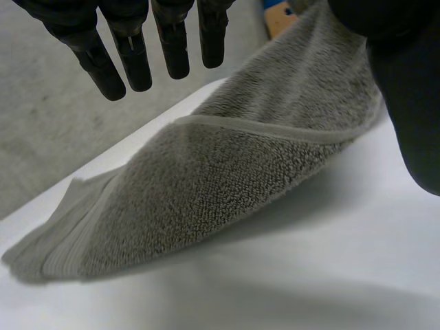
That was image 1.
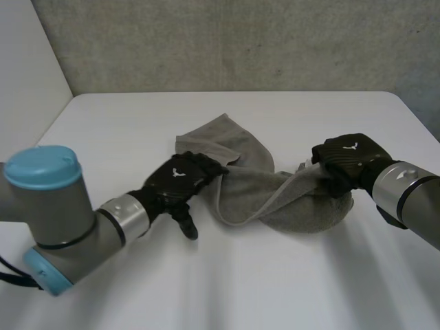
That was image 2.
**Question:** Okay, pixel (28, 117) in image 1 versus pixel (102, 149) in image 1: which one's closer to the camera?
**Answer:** pixel (28, 117) in image 1

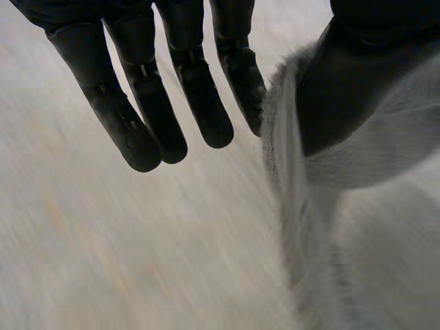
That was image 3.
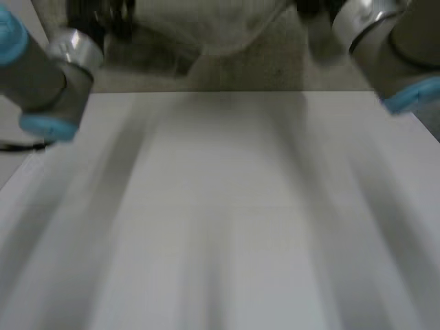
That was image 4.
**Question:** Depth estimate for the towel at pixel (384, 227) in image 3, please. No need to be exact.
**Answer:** 532 millimeters

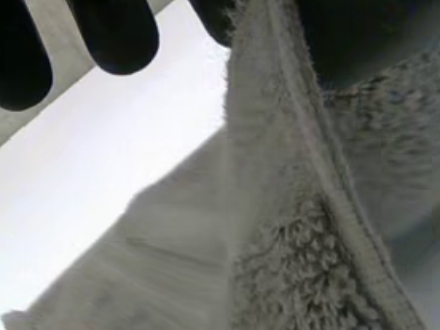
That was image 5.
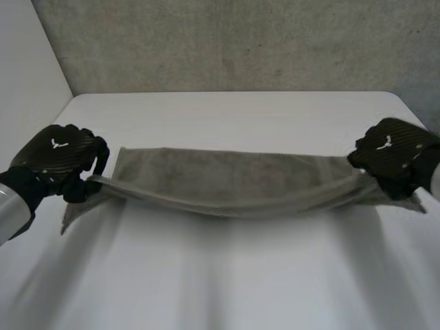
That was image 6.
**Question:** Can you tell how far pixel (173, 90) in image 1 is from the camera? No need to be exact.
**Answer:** 865 millimeters

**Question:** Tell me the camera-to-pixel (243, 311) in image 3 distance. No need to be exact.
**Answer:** 449 millimeters

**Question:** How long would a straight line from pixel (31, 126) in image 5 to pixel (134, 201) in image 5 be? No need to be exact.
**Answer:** 303 millimeters

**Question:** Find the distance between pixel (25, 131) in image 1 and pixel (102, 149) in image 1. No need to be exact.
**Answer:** 167 millimeters

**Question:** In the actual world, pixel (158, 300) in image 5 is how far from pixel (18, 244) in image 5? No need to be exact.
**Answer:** 191 millimeters

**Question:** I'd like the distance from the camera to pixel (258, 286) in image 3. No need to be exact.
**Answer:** 467 millimeters

